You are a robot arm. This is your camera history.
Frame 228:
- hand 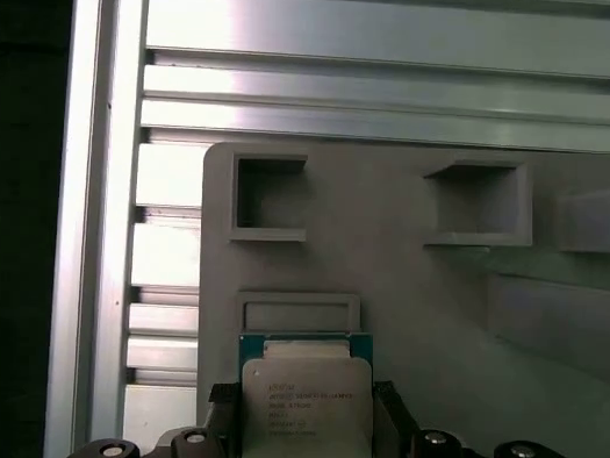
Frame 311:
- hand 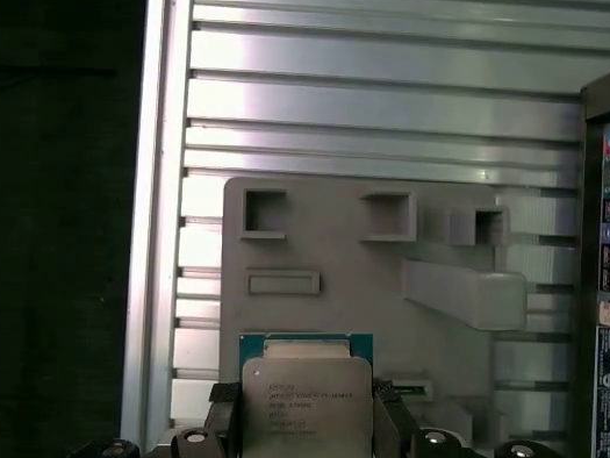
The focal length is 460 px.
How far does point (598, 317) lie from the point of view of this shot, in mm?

372

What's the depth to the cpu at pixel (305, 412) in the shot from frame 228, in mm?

150

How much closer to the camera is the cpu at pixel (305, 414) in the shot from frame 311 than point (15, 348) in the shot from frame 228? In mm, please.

849

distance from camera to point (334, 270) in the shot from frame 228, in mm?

227

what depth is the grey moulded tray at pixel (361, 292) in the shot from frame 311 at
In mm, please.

369

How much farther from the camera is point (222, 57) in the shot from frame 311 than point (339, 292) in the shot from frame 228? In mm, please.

141

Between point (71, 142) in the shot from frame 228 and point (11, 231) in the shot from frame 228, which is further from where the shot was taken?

point (11, 231) in the shot from frame 228

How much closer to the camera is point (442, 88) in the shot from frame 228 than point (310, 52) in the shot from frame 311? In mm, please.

134

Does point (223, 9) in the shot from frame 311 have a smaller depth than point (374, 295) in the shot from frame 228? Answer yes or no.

no

